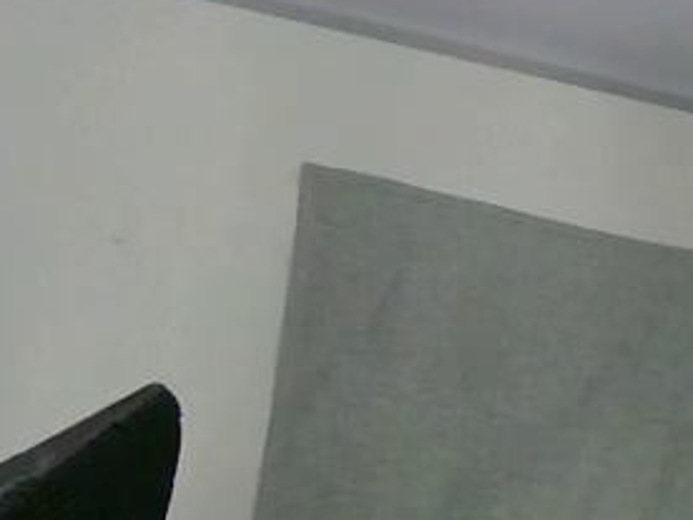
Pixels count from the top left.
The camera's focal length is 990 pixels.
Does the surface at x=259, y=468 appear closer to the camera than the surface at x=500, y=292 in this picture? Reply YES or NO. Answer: YES
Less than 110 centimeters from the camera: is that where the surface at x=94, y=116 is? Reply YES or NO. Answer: YES
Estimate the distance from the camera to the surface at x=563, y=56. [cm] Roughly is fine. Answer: About 83 centimeters
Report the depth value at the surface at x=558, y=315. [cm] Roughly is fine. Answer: About 68 centimeters
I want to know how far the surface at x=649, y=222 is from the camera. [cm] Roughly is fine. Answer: About 74 centimeters
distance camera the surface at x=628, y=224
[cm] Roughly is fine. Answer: About 74 centimeters
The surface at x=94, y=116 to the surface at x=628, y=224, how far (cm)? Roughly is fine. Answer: About 39 centimeters
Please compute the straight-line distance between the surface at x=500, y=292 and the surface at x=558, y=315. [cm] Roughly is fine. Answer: About 4 centimeters
